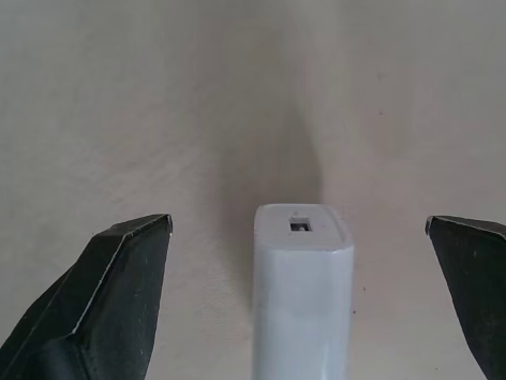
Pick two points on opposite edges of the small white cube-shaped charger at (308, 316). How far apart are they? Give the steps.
Physical size ~ 2.4 cm
Endpoints: (254, 315), (349, 317)
Size in the image = sqrt((349 - 254)**2 + (317 - 315)**2) = 95 px
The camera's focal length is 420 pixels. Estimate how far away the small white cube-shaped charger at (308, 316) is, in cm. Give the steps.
Depth = focal length * physical size / size in the image = 420 * 2.4 / 95 = 10.6 cm
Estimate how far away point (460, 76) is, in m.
0.121
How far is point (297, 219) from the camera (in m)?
0.114
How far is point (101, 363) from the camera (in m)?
0.063
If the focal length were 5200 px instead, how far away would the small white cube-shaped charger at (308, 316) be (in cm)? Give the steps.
Depth = focal length * physical size / size in the image = 5200 * 2.4 / 95 = 131.4 cm
